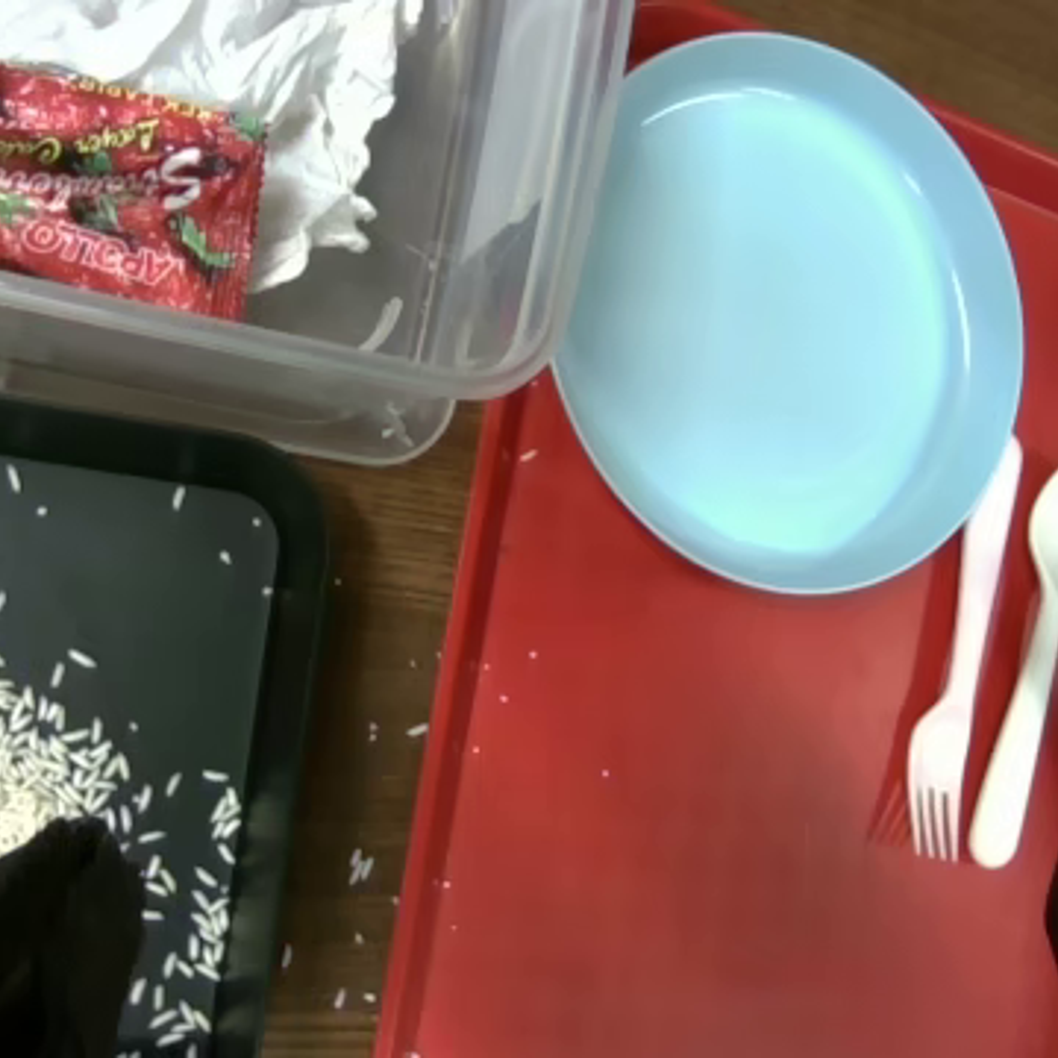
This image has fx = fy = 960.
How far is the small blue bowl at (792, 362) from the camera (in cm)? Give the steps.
Physical size ≈ 18.2 cm
Opposite edges: (740, 580), (863, 65)
Size in pixels = √((863 − 740)² + (580 − 65)²) = 529 px
Distance from the camera = focal length × physical size / size in pixels = 960 × 18.2 / 529 = 33.0 cm
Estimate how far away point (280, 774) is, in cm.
25.7
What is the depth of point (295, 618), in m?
0.263
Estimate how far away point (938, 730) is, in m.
0.338
